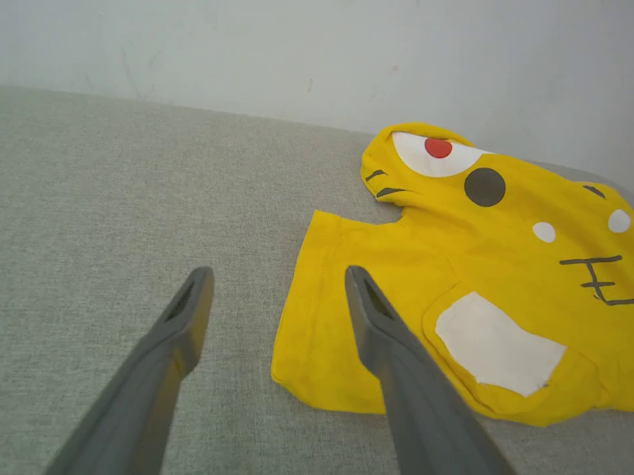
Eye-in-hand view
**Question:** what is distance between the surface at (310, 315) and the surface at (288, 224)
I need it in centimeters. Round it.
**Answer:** Somewhere around 8cm.

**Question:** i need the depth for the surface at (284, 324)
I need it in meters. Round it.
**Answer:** Depth: 0.17m.

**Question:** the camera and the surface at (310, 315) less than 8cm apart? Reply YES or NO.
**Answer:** NO

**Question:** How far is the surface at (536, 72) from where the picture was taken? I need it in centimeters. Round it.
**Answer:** About 57cm from the camera.

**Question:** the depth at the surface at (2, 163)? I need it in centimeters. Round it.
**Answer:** I'd say 21cm.

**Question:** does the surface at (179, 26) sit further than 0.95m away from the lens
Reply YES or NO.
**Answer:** NO

